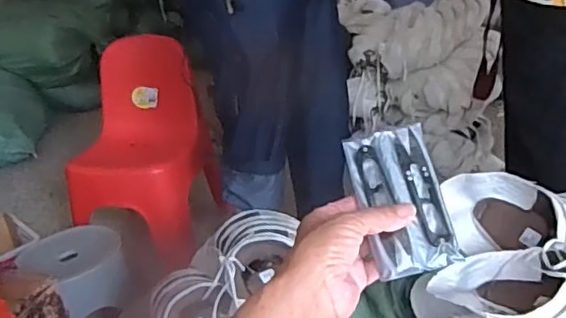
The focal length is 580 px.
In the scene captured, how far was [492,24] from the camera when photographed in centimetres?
148.6

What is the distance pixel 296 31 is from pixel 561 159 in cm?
62.9

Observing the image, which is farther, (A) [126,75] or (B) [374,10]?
(B) [374,10]

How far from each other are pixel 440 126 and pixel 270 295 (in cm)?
145.4

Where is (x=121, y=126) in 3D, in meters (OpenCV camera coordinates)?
(-0.485, -0.096, 1.729)

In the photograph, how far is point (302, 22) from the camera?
124.5 cm

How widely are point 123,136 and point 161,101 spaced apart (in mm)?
156

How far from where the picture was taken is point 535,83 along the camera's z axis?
1217 millimetres

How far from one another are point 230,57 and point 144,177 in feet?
1.822

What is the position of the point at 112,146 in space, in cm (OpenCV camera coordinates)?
(-50.6, -3.6, 171.4)

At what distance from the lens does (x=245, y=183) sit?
4.595 ft

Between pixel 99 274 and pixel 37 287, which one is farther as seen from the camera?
pixel 99 274

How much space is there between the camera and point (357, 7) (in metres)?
2.124

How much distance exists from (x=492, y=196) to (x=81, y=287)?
0.960 metres

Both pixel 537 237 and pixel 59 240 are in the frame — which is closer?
pixel 537 237

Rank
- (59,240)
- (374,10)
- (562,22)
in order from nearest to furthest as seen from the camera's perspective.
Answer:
(562,22) → (59,240) → (374,10)

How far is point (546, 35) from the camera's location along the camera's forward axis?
1.170m

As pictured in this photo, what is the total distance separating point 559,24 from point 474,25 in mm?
641

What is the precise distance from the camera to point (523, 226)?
951mm

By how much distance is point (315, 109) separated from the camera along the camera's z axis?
1353 millimetres

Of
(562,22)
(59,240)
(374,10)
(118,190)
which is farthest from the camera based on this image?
(374,10)

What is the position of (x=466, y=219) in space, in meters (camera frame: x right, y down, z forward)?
(0.315, 0.104, 0.991)

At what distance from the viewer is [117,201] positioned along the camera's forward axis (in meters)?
1.616
